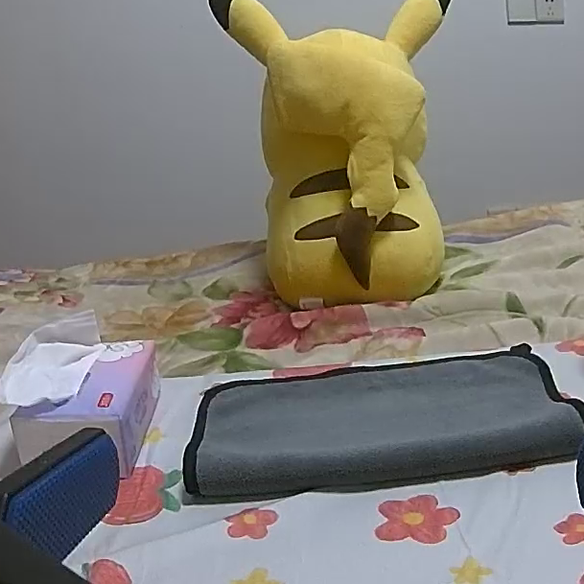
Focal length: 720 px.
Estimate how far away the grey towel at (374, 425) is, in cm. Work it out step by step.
Physical size ≈ 29.6 cm
Opposite edges: (186, 450), (575, 400)
Size in the image = √((575 - 186)² + (450 - 400)²) = 392 px
Distance from the camera = focal length × physical size / size in the image = 720 × 29.6 / 392 = 54.4 cm
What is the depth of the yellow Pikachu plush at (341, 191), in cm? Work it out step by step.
Physical size ≈ 35.2 cm
Opposite edges: (333, 29), (348, 302)
Size in the image = √((348 - 333)² + (302 - 29)²) = 273 px
Distance from the camera = focal length × physical size / size in the image = 720 × 35.2 / 273 = 92.8 cm
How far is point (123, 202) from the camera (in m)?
1.870
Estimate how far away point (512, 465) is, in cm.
49.5
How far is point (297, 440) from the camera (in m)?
0.517
